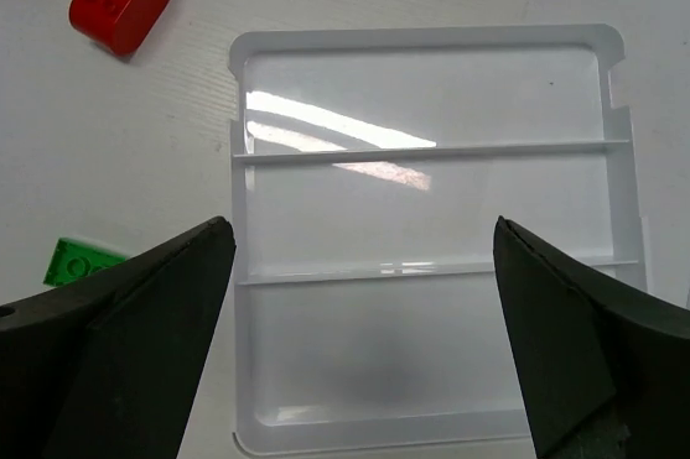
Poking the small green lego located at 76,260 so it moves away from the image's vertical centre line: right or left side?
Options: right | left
right
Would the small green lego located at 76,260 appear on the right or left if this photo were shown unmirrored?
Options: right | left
left
